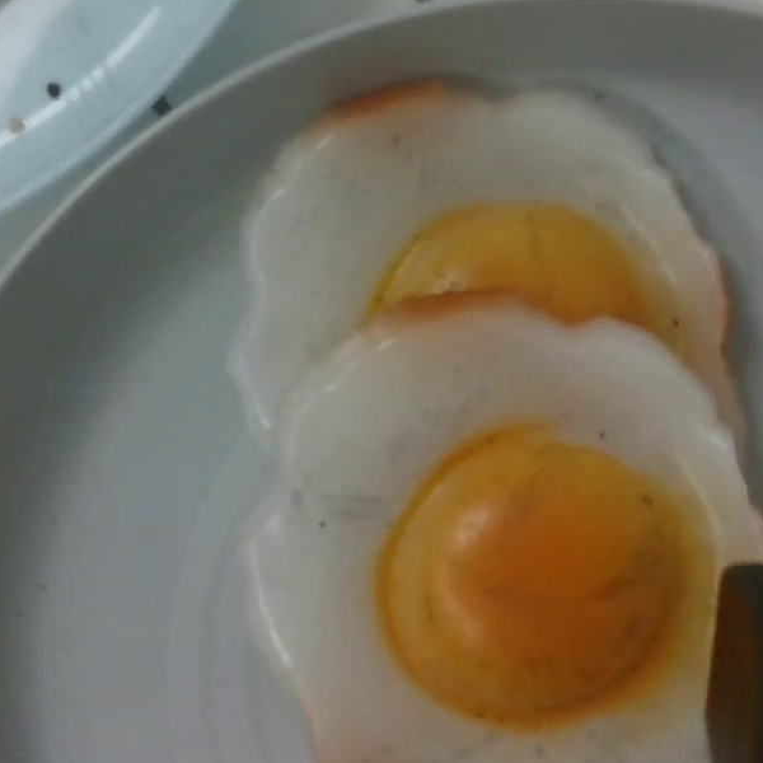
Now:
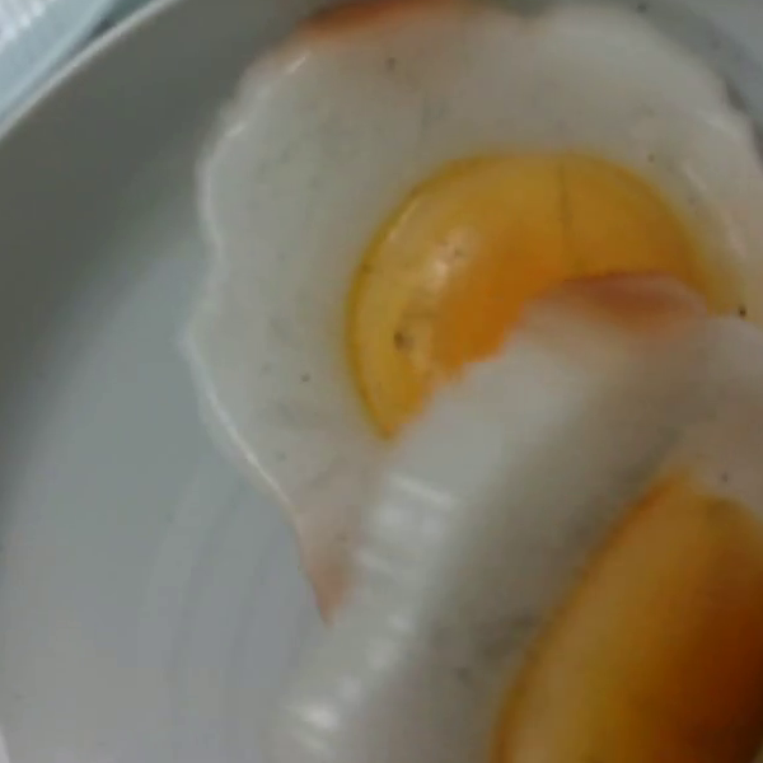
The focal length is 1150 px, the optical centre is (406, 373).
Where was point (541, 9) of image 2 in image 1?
[510, 98]
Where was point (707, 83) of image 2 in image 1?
[645, 153]
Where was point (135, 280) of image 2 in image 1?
[177, 298]
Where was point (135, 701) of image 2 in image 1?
[163, 654]
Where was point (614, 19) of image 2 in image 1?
[574, 101]
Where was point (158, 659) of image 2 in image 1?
[184, 618]
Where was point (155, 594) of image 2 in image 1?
[184, 562]
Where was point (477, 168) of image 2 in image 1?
[465, 214]
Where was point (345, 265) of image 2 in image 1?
[358, 288]
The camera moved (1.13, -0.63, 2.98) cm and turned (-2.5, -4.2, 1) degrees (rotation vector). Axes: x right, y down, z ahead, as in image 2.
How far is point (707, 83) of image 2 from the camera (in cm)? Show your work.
Same point in image 1: (645, 153)
Lens distortion: small
Corrected for the turn = (645, 153) rotated by (2.5, 4.2, -1) degrees = (733, 91)
Shift in x = 733 - 707 = 26 px
Pixels from centre = 733 - 406 = 327 px
Depth = (focal length * move right - pixels from centre * move ahead) / shift = (1150 * 1.13 - 327 * 2.98) / 26 = (1299.5 - 974.46) / 26 = 325.04 / 26 = 12.5 cm
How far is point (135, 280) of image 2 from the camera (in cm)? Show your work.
Same point in image 1: (177, 298)
Lens distortion: small
Corrected for the turn = (177, 298) rotated by (2.5, 4.2, -1) degrees = (261, 252)
Shift in x = 261 - 135 = 126 px
Pixels from centre = 261 - 406 = -145 px
Depth = (focal length * move right - pixels from centre * move ahead) / shift = (1150 * 1.13 - (-145) * 2.98) / 126 = (1299.5 - (-432.1)) / 126 = 1731.6 / 126 = 13.7 cm
